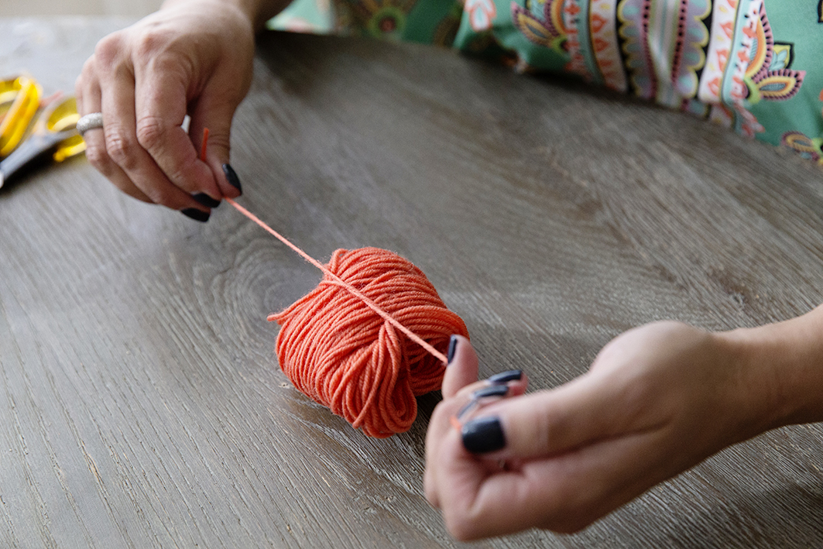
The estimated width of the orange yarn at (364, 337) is 75 millimeters.
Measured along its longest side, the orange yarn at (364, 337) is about 156 millimeters.
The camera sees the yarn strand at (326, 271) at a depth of 396 millimeters.
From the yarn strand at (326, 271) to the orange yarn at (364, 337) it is 42 millimeters.
